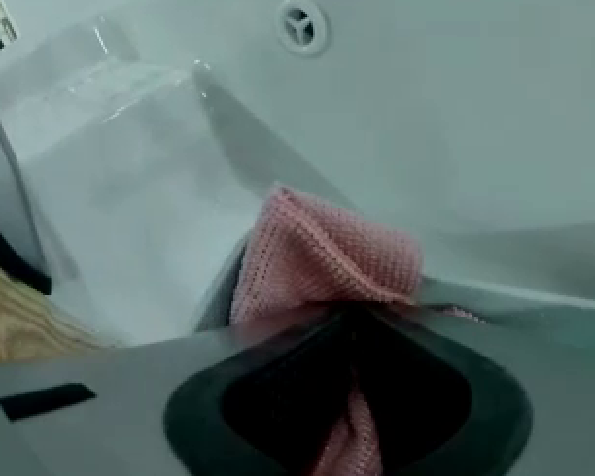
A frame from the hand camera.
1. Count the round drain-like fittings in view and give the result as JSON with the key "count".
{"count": 1}
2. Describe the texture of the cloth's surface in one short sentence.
It has a bumpy, waffle-like weave.
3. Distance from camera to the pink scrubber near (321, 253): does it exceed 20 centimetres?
nope
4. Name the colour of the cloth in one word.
Pink
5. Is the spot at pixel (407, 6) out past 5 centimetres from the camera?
yep
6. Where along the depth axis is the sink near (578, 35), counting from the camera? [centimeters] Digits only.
4.2
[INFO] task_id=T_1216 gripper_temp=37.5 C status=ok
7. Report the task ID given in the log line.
T_1216
